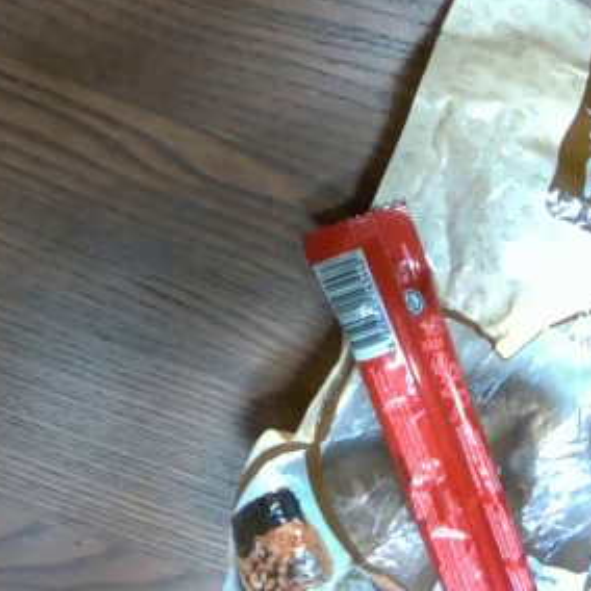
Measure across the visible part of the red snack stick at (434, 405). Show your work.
True size: about 2.7 cm
Opposite edges: (384, 426), (467, 393)
Size in pixels = sqrt((467 - 384)^2 + (426 - 393)^2) = 89 px
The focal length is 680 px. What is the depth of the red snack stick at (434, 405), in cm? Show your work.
Distance from the camera = focal length * true size / size in pixels = 680 * 2.7 / 89 = 20.6 cm
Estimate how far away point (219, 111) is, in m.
0.21
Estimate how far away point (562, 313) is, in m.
0.20
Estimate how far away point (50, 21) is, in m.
0.20
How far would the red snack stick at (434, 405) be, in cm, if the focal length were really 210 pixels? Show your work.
Distance from the camera = focal length * true size / size in pixels = 210 * 2.7 / 89 = 6.4 cm
